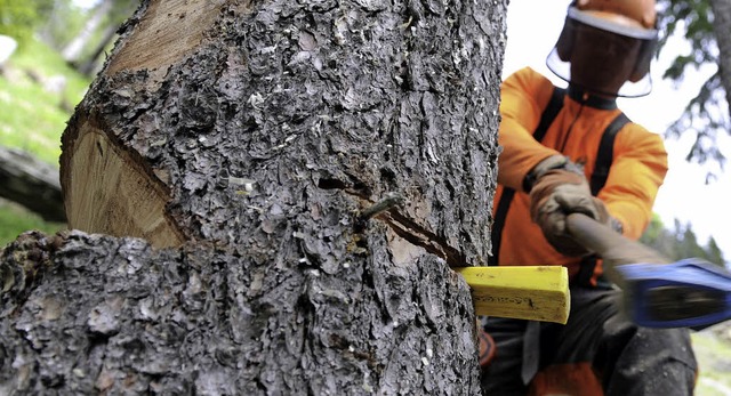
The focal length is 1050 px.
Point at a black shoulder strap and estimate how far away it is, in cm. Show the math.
Pixel: (511, 192)
Edges: (488, 263), (559, 89)
Apparent size = √((559 - 488)² + (263 - 89)²) = 188 px
True size ≈ 49.4 cm
Depth = focal length × true size / apparent size = 1050 × 49.4 / 188 = 275.9 cm
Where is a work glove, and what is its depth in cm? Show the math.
Pixel: (563, 201)
Edges: (548, 158), (580, 255)
Apparent size = √((580 - 548)² + (255 - 158)²) = 102 px
True size ≈ 23.3 cm
Depth = focal length × true size / apparent size = 1050 × 23.3 / 102 = 239.9 cm
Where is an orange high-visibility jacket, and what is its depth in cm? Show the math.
Pixel: (580, 150)
Edges: (500, 113), (649, 220)
Apparent size = √((649 - 500)² + (220 - 113)²) = 183 px
True size ≈ 46.3 cm
Depth = focal length × true size / apparent size = 1050 × 46.3 / 183 = 265.7 cm
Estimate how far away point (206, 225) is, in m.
1.623
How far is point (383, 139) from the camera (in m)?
1.727
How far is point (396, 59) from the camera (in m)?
1.793
